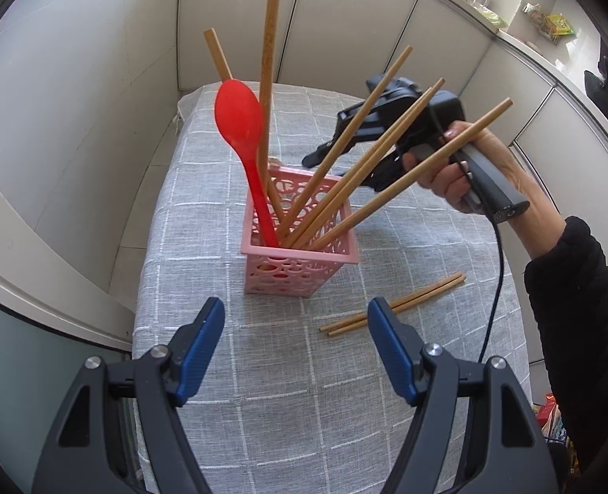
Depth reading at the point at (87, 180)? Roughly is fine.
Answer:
33 cm
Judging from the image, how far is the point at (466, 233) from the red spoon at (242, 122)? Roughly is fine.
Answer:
40 cm
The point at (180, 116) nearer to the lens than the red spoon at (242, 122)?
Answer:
no
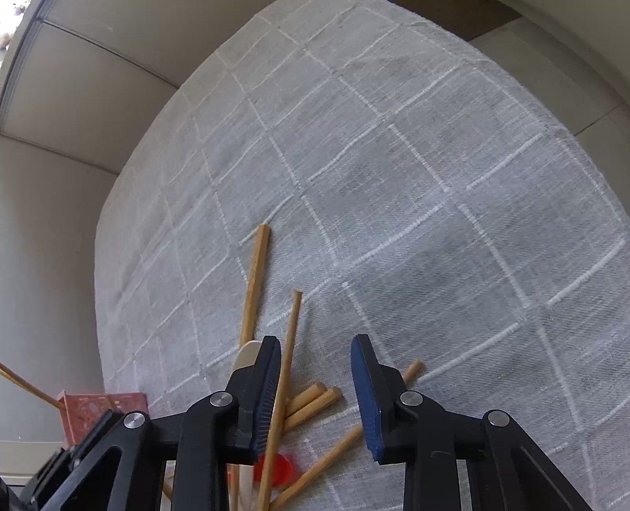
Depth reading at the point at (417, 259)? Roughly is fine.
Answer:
13 cm
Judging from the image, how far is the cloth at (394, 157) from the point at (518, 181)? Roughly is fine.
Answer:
7 cm
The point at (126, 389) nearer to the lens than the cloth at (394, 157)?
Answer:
no
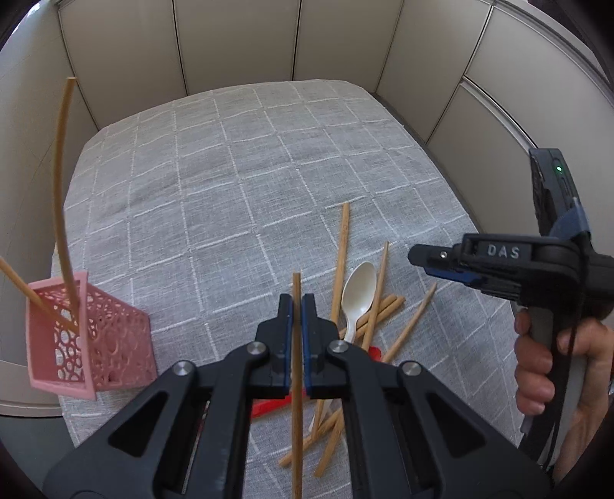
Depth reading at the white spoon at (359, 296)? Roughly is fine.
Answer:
21 cm
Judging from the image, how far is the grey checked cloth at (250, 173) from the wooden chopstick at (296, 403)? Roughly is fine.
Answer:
25 cm
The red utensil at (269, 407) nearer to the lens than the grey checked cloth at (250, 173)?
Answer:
yes
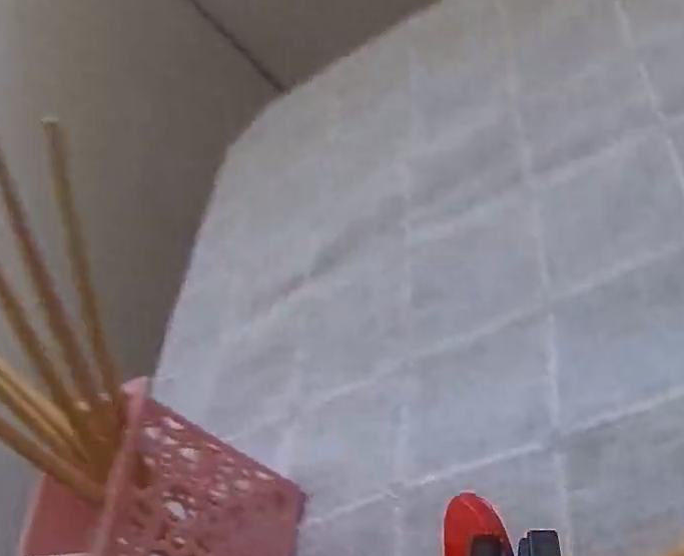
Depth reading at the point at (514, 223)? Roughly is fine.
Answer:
34 cm
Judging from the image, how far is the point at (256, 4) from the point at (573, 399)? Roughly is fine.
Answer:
88 cm
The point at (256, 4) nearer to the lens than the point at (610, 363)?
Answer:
no
